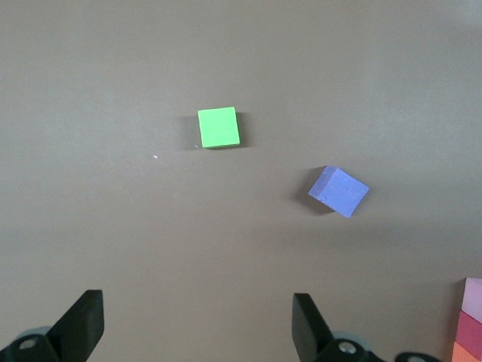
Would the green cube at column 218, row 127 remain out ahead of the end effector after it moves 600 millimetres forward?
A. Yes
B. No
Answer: B
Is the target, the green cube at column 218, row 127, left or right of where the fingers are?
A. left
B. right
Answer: B
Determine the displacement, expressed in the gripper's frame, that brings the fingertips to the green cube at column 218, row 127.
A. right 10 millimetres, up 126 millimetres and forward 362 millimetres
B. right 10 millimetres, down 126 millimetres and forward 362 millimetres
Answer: A
